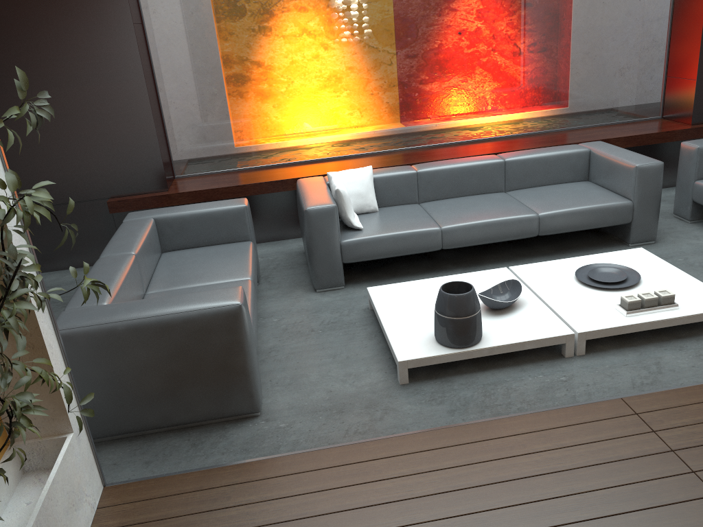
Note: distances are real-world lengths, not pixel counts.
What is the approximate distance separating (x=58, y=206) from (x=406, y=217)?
3.03m

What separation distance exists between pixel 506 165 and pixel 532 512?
10.9ft

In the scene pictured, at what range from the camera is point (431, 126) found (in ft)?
19.7

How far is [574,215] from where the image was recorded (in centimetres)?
460

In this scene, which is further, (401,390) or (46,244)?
(46,244)

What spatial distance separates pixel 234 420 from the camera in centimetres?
315

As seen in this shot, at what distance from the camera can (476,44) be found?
578 centimetres

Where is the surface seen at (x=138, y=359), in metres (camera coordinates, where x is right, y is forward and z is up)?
(-1.02, 2.92, -0.46)

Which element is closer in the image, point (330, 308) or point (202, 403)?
point (202, 403)

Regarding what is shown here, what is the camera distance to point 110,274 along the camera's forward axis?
3405 millimetres

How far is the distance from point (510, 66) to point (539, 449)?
425 cm

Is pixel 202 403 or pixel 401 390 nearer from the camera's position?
pixel 202 403

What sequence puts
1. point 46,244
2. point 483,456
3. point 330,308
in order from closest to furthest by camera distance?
point 483,456
point 330,308
point 46,244

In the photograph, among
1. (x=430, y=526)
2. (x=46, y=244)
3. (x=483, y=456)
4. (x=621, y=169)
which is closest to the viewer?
(x=430, y=526)

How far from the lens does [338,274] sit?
449 centimetres

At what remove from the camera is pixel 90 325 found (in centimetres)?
286

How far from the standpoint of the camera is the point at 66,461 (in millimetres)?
2404

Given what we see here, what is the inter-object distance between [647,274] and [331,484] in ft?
8.40

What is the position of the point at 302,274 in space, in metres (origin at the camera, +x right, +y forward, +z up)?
(-0.39, 4.89, -0.09)

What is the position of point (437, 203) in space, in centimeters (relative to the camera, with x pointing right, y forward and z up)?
(71, 502, 49)

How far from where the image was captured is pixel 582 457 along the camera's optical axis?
2.66 m

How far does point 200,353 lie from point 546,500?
5.52 feet

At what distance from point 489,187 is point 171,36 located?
3073 mm
